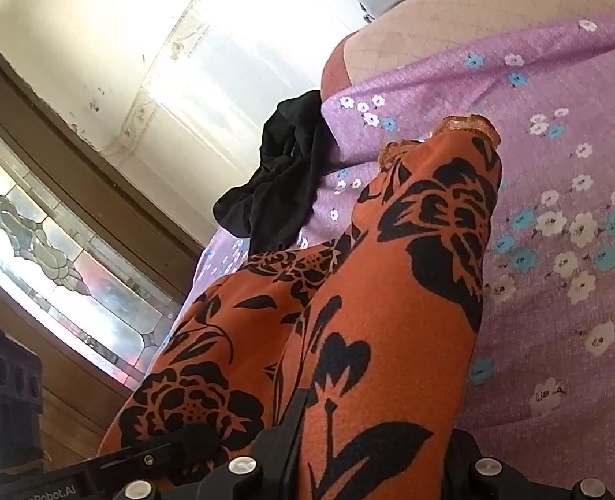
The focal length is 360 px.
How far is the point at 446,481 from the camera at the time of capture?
0.211 feet

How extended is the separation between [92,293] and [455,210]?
1190mm

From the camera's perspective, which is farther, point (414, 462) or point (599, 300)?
point (599, 300)

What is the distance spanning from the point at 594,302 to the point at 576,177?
0.12m

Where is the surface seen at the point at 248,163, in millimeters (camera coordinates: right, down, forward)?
(-194, -277, 1108)

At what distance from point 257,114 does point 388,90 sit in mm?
564

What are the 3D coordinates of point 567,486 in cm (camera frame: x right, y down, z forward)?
(10.4, 9.4, 9.1)

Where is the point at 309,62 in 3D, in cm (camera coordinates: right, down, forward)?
(-1.2, -46.7, 79.7)

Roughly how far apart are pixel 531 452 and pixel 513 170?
9.85 inches

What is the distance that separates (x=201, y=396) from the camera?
167 millimetres

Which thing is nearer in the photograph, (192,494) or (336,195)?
(192,494)

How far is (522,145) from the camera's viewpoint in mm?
294

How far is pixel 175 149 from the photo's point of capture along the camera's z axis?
115.9cm

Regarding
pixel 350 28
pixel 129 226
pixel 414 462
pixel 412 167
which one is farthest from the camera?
pixel 129 226

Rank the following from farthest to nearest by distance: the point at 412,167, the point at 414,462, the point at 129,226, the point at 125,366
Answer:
1. the point at 129,226
2. the point at 125,366
3. the point at 412,167
4. the point at 414,462

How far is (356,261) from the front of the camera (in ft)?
0.36

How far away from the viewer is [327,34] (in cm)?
72.5

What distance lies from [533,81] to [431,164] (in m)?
0.36

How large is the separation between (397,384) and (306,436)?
25 mm

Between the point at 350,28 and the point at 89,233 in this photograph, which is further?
the point at 89,233

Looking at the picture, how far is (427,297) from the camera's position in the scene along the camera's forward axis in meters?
0.09

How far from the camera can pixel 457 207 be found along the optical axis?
0.12m

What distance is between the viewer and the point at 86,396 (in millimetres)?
869
